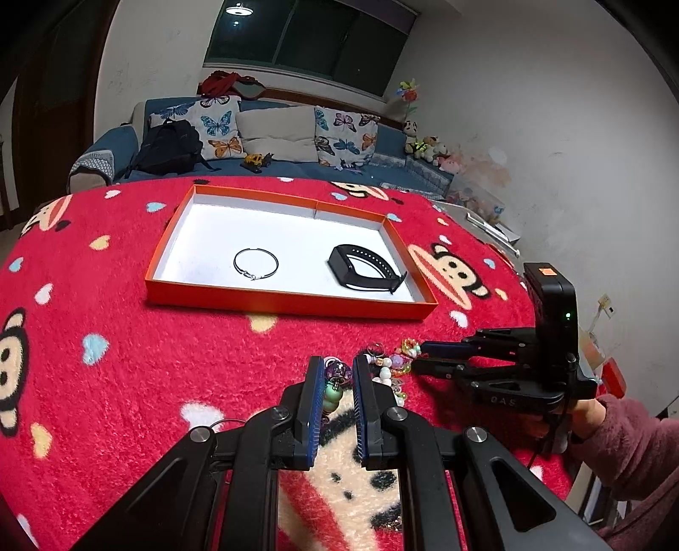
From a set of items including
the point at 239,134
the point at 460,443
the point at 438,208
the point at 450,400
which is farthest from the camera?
the point at 239,134

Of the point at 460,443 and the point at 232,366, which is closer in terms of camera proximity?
the point at 460,443

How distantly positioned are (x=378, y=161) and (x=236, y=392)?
2358 millimetres

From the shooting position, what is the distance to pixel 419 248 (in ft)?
1.435

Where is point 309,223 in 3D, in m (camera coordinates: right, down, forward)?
(-0.045, -0.104, 0.369)

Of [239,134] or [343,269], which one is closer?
[343,269]

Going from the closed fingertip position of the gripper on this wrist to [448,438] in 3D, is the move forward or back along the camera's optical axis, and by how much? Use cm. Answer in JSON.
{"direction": "back", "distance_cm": 5.9}

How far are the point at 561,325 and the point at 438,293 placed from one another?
0.223 meters

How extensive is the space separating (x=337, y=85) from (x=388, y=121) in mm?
666

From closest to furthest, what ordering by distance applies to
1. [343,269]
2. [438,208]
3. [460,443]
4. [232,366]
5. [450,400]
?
[460,443] → [232,366] → [450,400] → [343,269] → [438,208]

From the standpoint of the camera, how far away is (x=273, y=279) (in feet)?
0.882

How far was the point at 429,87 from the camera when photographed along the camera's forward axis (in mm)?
1932

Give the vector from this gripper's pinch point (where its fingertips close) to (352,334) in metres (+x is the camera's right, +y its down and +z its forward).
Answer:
(0.012, 0.005, 0.124)

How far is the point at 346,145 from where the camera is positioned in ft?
5.774

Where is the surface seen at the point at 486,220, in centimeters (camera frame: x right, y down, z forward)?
(110.3, -56.2, 168.5)

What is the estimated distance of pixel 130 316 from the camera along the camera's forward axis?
17.9 centimetres

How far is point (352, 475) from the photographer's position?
6.14 inches

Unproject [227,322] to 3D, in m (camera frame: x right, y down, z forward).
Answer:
(-0.100, 0.025, 0.216)

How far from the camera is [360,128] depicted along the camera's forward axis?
1769mm

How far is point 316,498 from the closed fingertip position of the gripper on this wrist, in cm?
10.5

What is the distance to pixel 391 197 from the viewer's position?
22.82 inches

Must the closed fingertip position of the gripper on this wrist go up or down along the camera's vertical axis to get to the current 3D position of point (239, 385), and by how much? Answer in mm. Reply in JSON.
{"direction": "down", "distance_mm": 34}

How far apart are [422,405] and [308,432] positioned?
0.581ft

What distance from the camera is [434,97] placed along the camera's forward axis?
1933 millimetres

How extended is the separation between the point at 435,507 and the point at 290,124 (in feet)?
6.357

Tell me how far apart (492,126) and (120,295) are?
8.248 ft

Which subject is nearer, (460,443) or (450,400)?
(460,443)
